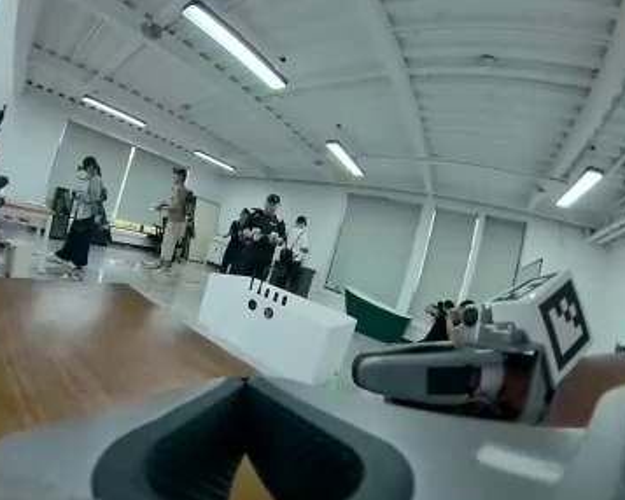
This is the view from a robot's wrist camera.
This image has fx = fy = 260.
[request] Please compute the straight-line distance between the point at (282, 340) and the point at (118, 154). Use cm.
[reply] 490.2 centimetres
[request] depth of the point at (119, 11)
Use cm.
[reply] 144.0 centimetres
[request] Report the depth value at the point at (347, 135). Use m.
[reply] 3.752 metres
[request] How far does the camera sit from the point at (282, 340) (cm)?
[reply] 223.0 centimetres
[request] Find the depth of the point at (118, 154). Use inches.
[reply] 163.9 inches
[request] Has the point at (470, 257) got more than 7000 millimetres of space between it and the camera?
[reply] no
